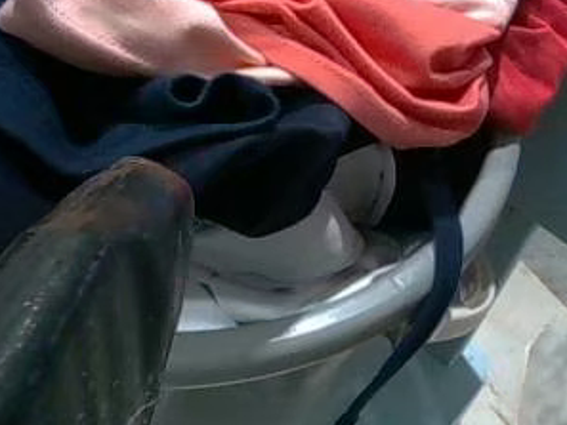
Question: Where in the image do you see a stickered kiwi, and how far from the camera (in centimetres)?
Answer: I can't spot any stickered kiwi.

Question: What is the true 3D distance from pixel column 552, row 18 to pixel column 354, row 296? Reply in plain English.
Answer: approx 18.0 centimetres

